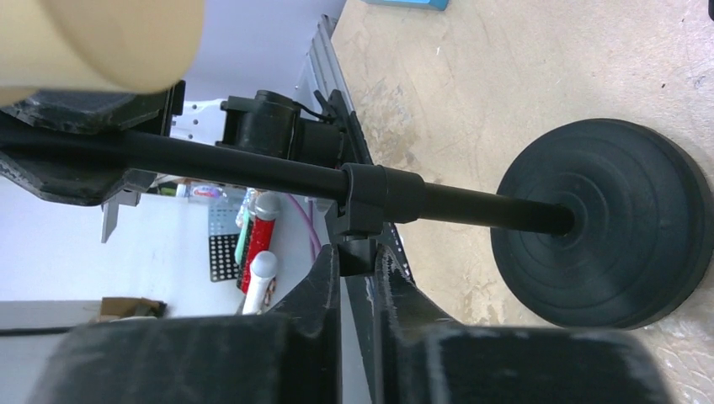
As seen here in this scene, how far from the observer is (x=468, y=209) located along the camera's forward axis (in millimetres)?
153

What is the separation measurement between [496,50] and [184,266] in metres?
2.719

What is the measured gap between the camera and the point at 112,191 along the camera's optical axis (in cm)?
10.0

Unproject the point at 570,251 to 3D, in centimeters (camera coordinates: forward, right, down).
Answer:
(19.2, 10.9, 2.3)

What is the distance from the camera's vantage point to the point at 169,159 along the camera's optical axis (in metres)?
0.111

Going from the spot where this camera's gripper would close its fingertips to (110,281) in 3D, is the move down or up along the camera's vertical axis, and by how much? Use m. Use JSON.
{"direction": "down", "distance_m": 0.465}

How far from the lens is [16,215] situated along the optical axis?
2.479 meters

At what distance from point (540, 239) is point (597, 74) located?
3.98 inches

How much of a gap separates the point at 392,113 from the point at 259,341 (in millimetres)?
394

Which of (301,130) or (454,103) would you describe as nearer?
(454,103)

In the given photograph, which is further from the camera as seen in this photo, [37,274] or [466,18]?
[37,274]

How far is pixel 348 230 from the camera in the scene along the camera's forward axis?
129mm

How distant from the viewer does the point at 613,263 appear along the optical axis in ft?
0.572

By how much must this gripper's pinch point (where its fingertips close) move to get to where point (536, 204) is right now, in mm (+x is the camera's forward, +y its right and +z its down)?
(31, 87, -28)

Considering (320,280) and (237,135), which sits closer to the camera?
(320,280)

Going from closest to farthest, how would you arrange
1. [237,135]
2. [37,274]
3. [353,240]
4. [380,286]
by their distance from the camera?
1. [380,286]
2. [353,240]
3. [237,135]
4. [37,274]

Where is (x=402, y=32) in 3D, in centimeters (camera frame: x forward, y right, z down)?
(40.5, 4.3, -19.5)

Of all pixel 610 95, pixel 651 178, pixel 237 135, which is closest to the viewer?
pixel 651 178

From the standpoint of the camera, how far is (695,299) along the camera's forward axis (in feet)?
0.524

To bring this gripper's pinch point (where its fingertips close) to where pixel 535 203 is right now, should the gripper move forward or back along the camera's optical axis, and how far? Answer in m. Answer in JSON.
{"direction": "forward", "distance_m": 0.030}

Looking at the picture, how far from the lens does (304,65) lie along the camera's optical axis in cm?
70.4

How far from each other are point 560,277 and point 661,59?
12.1 centimetres

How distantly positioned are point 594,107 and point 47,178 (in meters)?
0.247

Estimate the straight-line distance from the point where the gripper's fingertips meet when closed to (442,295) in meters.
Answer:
0.175

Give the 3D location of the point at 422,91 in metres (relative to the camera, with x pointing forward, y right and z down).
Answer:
(0.360, 0.058, -0.114)

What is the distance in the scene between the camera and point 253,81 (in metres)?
0.699

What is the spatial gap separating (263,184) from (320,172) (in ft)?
0.067
